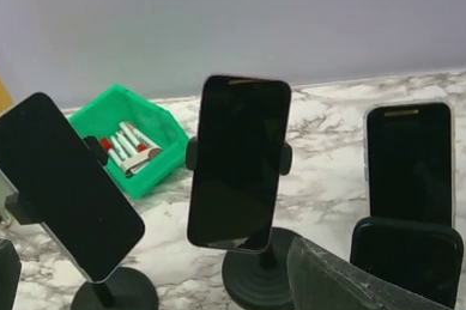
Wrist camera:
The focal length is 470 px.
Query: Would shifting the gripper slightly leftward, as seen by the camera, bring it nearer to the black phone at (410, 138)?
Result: no
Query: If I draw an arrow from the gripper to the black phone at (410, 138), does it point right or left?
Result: right
